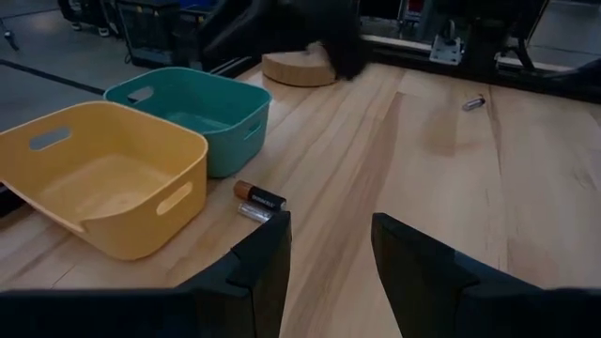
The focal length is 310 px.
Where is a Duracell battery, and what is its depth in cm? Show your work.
Location: (247, 192)
Endpoints: (234, 186), (285, 208)
Apparent span = √((285 − 234)² + (208 − 186)²) = 56 px
Physical span ≈ 5.2 cm
Depth = focal length × physical span ÷ apparent span = 310 × 5.2 ÷ 56 = 28.8 cm
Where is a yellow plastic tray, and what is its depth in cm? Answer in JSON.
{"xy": [105, 165], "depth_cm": 29.8}
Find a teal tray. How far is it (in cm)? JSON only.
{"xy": [218, 106], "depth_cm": 35.9}
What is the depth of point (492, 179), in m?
0.32
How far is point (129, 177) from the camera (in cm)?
29.0
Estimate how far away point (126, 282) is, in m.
0.21
